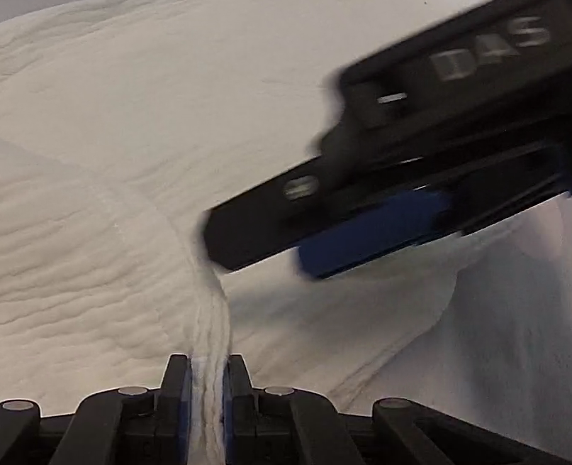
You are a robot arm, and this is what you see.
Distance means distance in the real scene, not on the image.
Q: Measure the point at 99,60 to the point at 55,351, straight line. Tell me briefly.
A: Roughly 17.2 centimetres.
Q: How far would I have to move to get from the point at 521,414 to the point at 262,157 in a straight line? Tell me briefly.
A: Straight line: 17.2 centimetres.
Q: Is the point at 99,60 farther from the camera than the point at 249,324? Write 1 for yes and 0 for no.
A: 1
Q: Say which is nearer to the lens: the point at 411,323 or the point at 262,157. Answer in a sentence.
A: The point at 411,323 is closer.
